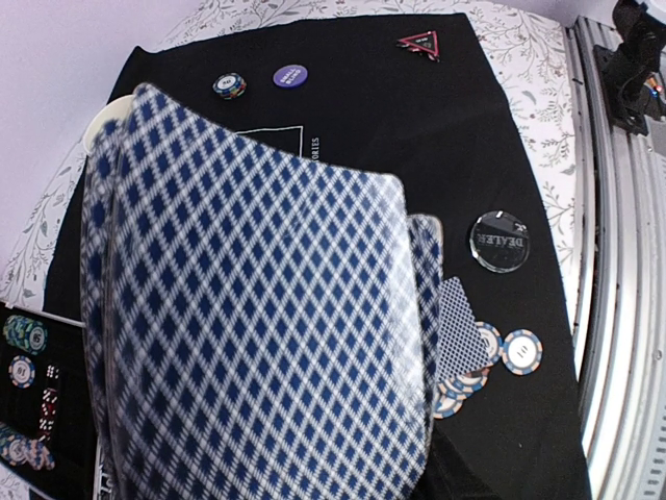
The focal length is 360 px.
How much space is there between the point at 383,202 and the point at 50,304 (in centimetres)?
46.2

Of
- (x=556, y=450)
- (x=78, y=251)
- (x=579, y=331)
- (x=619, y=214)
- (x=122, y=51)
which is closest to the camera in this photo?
(x=556, y=450)

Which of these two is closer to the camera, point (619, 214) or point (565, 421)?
point (565, 421)

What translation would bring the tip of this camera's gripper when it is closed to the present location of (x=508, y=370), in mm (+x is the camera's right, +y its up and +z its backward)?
(152, -55, -172)

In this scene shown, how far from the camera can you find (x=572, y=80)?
395mm

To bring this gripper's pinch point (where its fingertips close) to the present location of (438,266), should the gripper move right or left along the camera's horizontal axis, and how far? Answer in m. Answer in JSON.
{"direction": "right", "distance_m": 0.022}

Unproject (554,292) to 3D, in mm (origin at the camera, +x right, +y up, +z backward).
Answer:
(209, -44, -286)

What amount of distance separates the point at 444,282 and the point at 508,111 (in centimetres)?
24.1

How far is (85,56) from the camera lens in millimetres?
419

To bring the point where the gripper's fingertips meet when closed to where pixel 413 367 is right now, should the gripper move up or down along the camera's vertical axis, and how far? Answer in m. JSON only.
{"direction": "up", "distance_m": 0.028}

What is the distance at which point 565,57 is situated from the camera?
41.7cm

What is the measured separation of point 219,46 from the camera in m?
0.502

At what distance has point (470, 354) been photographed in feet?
0.871

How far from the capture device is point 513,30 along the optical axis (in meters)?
0.450

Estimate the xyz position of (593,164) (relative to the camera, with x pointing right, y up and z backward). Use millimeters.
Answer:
(319, 99, -341)

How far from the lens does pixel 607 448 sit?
0.219 meters

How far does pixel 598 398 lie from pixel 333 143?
37.9 cm

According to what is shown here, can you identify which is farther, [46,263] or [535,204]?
[46,263]

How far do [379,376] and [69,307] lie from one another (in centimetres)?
42.7

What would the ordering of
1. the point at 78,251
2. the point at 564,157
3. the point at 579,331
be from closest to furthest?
the point at 579,331 < the point at 564,157 < the point at 78,251

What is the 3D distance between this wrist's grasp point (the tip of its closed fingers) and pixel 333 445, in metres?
0.043

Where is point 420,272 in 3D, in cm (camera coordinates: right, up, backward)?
(1.8, -0.5, -7.1)

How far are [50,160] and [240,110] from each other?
1.074 ft

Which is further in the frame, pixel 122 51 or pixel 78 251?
pixel 122 51

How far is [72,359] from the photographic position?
0.984 ft

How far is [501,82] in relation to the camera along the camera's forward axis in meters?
0.400

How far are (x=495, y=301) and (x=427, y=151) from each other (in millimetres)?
173
